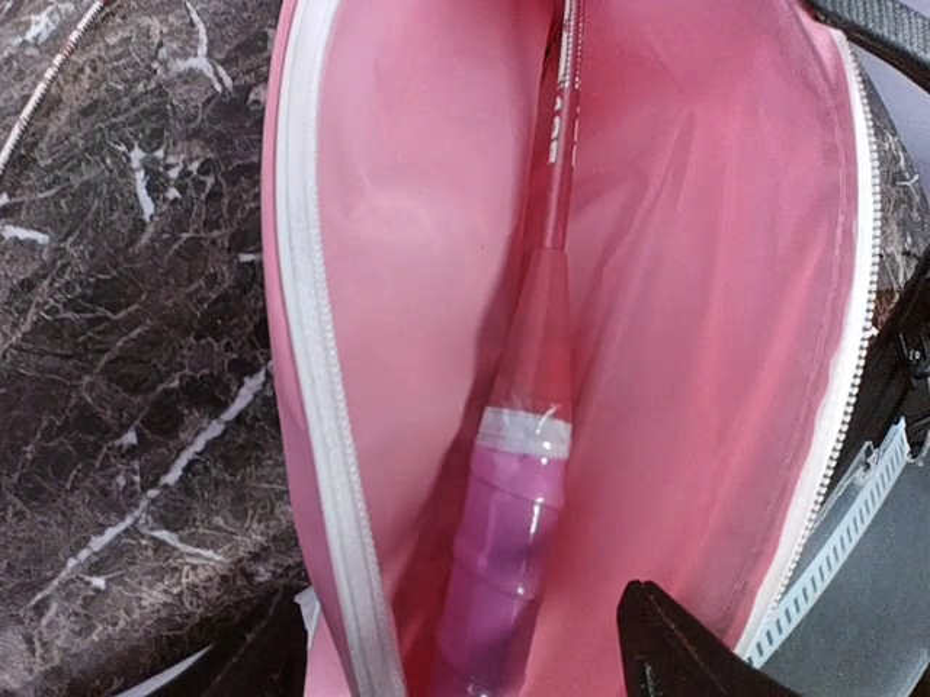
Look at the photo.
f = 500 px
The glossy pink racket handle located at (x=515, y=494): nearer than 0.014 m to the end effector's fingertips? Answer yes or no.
no

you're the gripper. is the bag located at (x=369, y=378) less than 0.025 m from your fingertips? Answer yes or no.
no

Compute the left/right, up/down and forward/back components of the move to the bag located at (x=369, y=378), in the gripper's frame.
0.021 m left, 0.036 m up, 0.036 m forward

